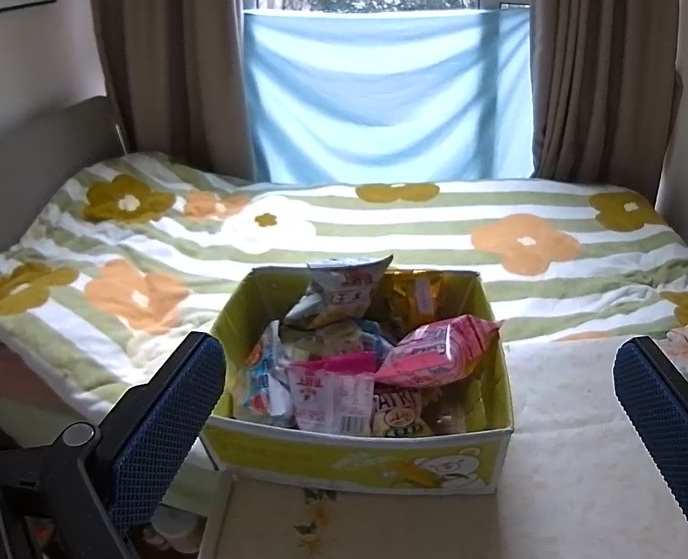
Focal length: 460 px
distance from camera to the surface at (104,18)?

Looks like 133cm.

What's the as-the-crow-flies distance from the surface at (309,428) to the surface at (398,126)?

Best guess: 144cm.

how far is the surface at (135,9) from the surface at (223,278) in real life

Looks like 105cm.

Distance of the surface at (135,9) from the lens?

Depth: 132cm.

